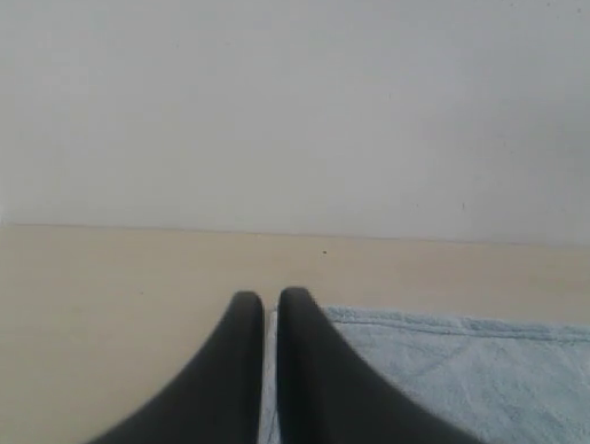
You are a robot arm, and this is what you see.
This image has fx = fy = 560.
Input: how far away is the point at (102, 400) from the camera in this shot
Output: The point at (102, 400) sits about 0.433 m away.
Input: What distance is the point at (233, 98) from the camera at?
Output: Maybe 0.650 m.
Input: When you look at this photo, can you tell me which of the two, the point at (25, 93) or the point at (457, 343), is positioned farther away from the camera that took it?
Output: That's the point at (25, 93).
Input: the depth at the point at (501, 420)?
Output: The depth is 0.417 m.
